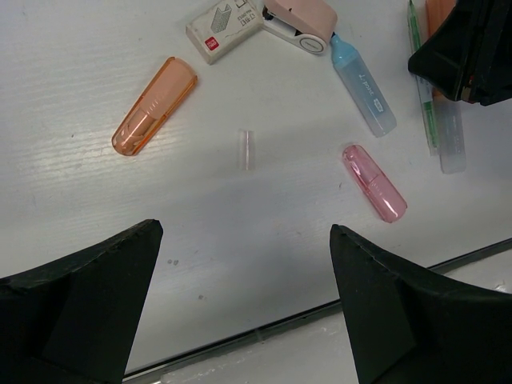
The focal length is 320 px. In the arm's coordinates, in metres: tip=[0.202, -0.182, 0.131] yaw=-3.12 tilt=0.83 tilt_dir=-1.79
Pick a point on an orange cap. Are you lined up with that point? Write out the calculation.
Orange cap: at (174, 80)
Going straight down, the gripper lands at: (212, 203)
Error right in the image ≈ -0.030 m
Error up in the image ≈ 0.095 m
Image right, in the arm's axes = (cos(yaw), sin(yaw)) = (cos(-3.12), sin(-3.12)) = (-1.000, -0.022)
Image up, in the arm's axes = (-sin(yaw), cos(yaw)) = (0.022, -1.000)
Move = error right * image right + error up * image up = -0.030 * (-1.000, -0.022) + 0.095 * (0.022, -1.000) = (0.032, -0.094) m
Target = tip + move = (0.202, -0.182) + (0.032, -0.094) = (0.234, -0.276) m
Length of the move = sqrt(0.032^2 + (-0.094)^2) = 0.099 m
Lined up (within 0.02 m)? 0.099 >= 0.02, so no
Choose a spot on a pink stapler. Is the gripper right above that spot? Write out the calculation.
Pink stapler: at (305, 23)
Going straight down, the gripper lands at: (212, 203)
Error right in the image ≈ 0.065 m
Error up in the image ≈ 0.138 m
Image right, in the arm's axes = (cos(yaw), sin(yaw)) = (cos(-3.12), sin(-3.12)) = (-1.000, -0.022)
Image up, in the arm's axes = (-sin(yaw), cos(yaw)) = (0.022, -1.000)
Move = error right * image right + error up * image up = 0.065 * (-1.000, -0.022) + 0.138 * (0.022, -1.000) = (-0.062, -0.139) m
Target = tip + move = (0.202, -0.182) + (-0.062, -0.139) = (0.140, -0.321) m
Length of the move = sqrt((-0.062)^2 + (-0.139)^2) = 0.152 m
Lined up (within 0.02 m)? 0.152 >= 0.02, so no
